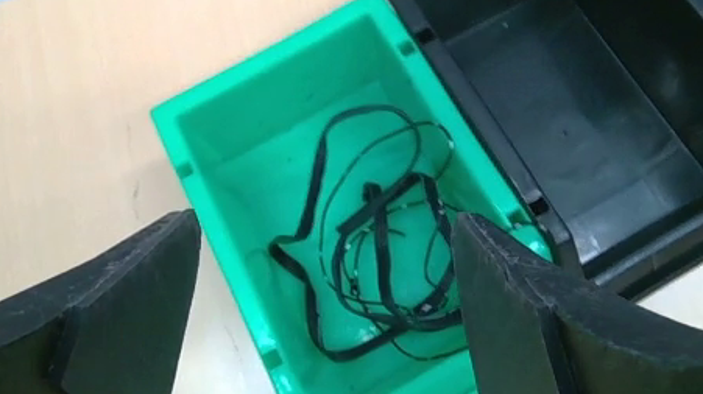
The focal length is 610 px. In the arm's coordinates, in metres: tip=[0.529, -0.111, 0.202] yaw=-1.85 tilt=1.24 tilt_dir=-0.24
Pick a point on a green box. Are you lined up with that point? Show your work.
Green box: pixel (239, 133)
Spot straight below the gripper: (377, 303)
Error right in the picture ≈ -0.068 m
Error up in the picture ≈ 0.085 m
Picture right, in the arm's axes = (cos(yaw), sin(yaw)) = (cos(-1.85), sin(-1.85)) = (-0.276, -0.961)
Picture up, in the arm's axes = (-sin(yaw), cos(yaw)) = (0.961, -0.276)
Move = error right × picture right + error up × picture up = -0.068 × (-0.276, -0.961) + 0.085 × (0.961, -0.276) = (0.100, 0.042) m
New position = tip + move = (0.529, -0.111) + (0.100, 0.042) = (0.629, -0.069) m
Distance to move = √(0.100² + 0.042²) = 0.108 m
Lined up (within 0.02 m)? 0.108 ≥ 0.02, so no
